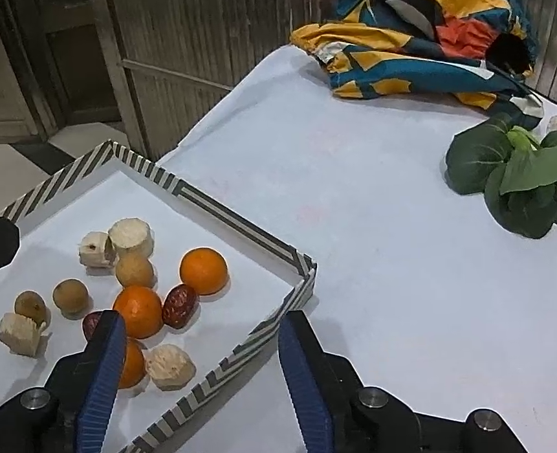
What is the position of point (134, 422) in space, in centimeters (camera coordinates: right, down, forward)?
(-8.0, 11.7, 20.4)

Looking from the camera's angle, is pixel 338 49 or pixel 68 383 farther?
pixel 338 49

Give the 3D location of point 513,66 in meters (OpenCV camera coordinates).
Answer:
(0.319, -0.201, 0.428)

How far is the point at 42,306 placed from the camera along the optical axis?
0.238 meters

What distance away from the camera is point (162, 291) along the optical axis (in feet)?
0.877

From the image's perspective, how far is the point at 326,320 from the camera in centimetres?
25.7

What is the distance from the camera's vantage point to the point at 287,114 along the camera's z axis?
0.420 metres

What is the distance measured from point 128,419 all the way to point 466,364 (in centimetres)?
21.5

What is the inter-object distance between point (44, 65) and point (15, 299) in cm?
178.2

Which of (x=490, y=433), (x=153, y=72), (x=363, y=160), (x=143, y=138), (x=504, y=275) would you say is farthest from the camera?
(x=143, y=138)

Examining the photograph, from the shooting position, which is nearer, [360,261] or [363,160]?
[360,261]

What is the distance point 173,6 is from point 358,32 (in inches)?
22.55

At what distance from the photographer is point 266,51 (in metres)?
0.756

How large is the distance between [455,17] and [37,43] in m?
1.787

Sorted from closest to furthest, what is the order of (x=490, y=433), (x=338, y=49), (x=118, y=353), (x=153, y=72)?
(x=490, y=433)
(x=118, y=353)
(x=338, y=49)
(x=153, y=72)

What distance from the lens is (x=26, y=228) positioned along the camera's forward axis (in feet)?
0.970

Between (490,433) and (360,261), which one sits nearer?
(490,433)

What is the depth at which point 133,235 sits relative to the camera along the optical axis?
27.7cm

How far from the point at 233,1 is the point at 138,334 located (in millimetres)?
702

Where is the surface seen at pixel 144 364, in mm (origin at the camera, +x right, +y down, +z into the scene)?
(-78, 84, 221)

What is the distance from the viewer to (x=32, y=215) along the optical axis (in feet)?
0.968

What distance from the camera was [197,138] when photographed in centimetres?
40.3

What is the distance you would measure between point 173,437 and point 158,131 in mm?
1108
